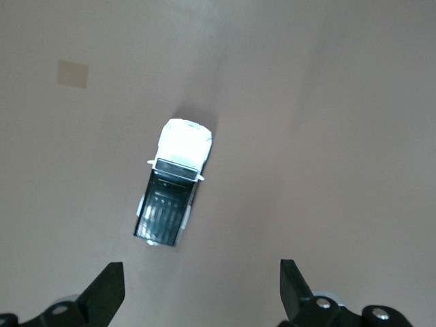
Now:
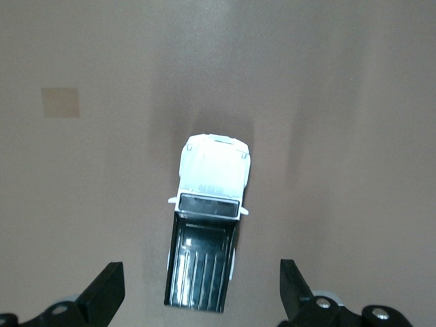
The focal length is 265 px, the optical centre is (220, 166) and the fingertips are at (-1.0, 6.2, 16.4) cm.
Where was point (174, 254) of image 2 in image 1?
[146, 198]
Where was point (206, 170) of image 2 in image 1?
[178, 144]
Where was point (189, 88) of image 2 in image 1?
[175, 83]
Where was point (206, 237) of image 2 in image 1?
[171, 190]
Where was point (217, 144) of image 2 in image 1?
[189, 127]
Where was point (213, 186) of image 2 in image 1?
[181, 157]
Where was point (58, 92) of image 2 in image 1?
[71, 66]
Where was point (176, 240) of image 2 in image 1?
[150, 188]
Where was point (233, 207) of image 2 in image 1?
[193, 173]
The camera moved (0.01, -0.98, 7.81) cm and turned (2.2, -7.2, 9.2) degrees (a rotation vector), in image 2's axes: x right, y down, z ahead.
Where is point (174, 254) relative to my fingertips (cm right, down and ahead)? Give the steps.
Same point in image 1: (146, 198)
Lens distortion: small
Corrected for the turn = (146, 198) rotated by (-2.2, 7.2, -9.2) degrees = (187, 216)
Shift in y = 216 − 254 = -38 px
Pixels from centre = 216 − 166 = 50 px
Depth = (focal length × move down − pixels from centre × move ahead) ÷ shift = (265 × (-0.98) − 50 × 7.81) ÷ (-38) = (-259.7 − 390.5) ÷ (-38) = -650.2 ÷ (-38) = 17.1 cm
Right of the camera = (x − centre x) × depth ÷ focal length = (174 − 220) × 17.1 ÷ 265 = -3.0 cm
Down from the camera = (y − centre y) × depth ÷ focal length = (254 − 166) × 17.1 ÷ 265 = 5.7 cm
Offset = (right, down, depth) − fingertips = (-3.0, 5.7, 17.1) − (-1.0, 6.2, 16.4) = (-2.0, -0.5, 0.7) cm
Would the fingertips close on that exact spot? maybe
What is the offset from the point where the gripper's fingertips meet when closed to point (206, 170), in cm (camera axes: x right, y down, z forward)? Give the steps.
Same point in image 1: (178, 144)
Lens distortion: small, but the parallax is too slight for a reliable depth
Depth ≈ 18.8 cm
Right of the camera = (x − centre x) × depth ÷ focal length = (206 − 220) × 18.8 ÷ 265 = -1.0 cm
Down from the camera = (y − centre y) × depth ÷ focal length = (170 − 166) × 18.8 ÷ 265 = 0.3 cm
Offset = (right, down, depth) − fingertips = (-1.0, 0.3, 18.8) − (-1.0, 6.2, 16.4) = (0.0, -5.9, 2.4) cm
Would the fingertips close on that exact spot? no
